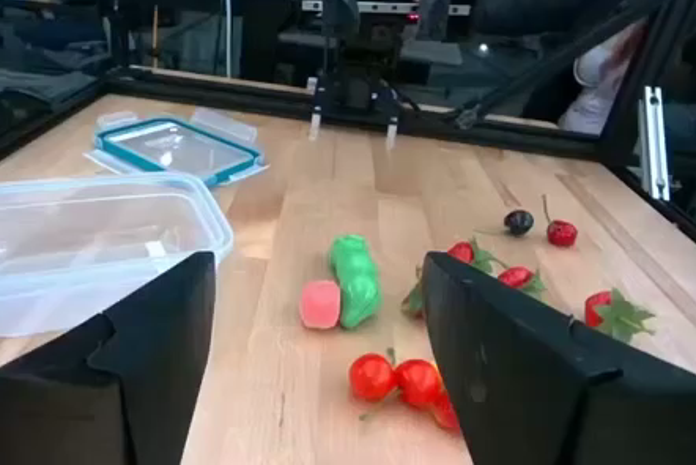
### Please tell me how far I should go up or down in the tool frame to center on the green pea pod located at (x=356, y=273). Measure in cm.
Down 12.2 cm.

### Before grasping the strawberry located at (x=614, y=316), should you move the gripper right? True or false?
True.

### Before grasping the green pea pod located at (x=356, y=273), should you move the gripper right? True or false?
True.

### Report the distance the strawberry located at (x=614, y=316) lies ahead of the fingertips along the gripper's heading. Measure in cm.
19.9 cm.

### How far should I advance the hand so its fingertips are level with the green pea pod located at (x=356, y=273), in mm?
216 mm.

